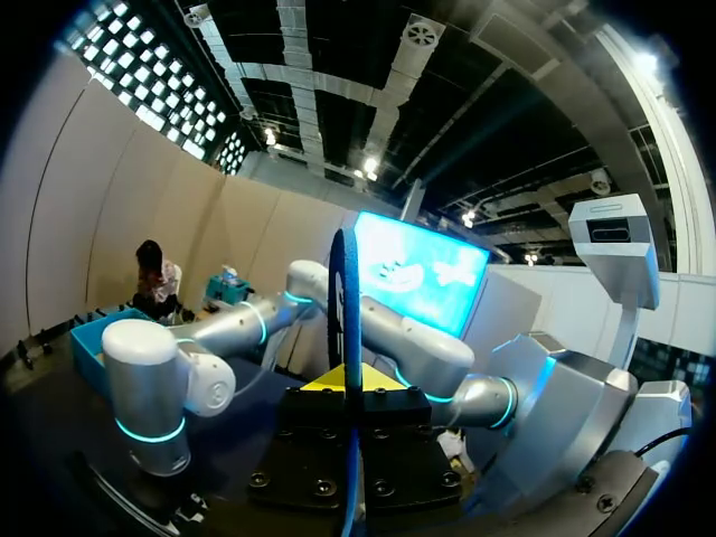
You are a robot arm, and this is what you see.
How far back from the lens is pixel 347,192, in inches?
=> 320.7 inches
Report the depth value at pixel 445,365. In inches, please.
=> 13.3 inches
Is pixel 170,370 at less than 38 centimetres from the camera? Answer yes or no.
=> yes
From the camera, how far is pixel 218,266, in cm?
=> 240.2 centimetres
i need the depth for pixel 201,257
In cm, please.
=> 241.1 centimetres
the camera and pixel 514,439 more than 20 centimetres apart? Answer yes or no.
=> yes
